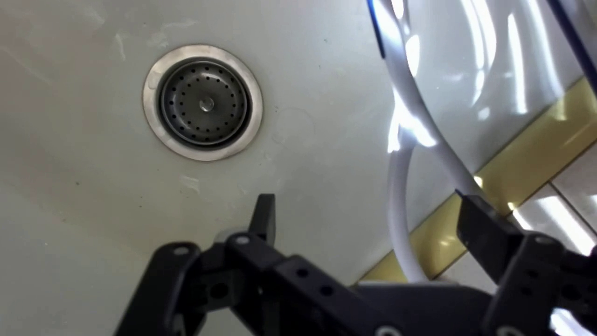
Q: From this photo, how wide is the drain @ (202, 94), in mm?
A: 109 mm
